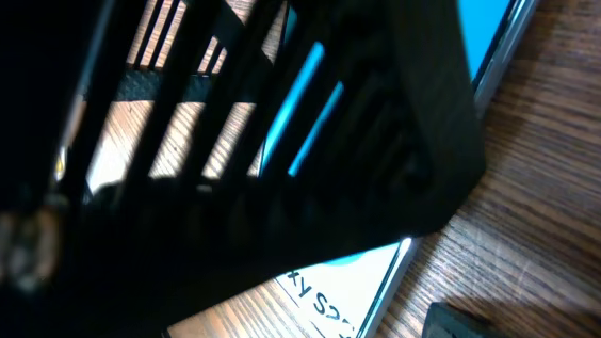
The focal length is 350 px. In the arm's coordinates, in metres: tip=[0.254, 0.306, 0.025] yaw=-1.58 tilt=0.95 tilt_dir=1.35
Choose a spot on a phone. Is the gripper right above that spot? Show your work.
Phone: pixel (340, 289)
Going straight down, the gripper lands at: (351, 277)
Gap right in the picture ≈ -0.005 m
Gap up in the picture ≈ -0.007 m
Picture right, in the arm's axes = (cos(yaw), sin(yaw)) = (cos(-1.58), sin(-1.58)) = (-0.009, -1.000)
Picture up, in the arm's axes = (-sin(yaw), cos(yaw)) = (1.000, -0.009)
Move = gap right * picture right + gap up * picture up = -0.005 * (-0.009, -1.000) + (-0.007) * (1.000, -0.009) = (-0.007, 0.005) m
Goal = tip + move = (0.254, 0.306) + (-0.007, 0.005) = (0.247, 0.311) m
Length of the move = sqrt((-0.007)^2 + 0.005^2) = 0.009 m
Lined up (within 0.02 m)? 0.009 < 0.02, so yes
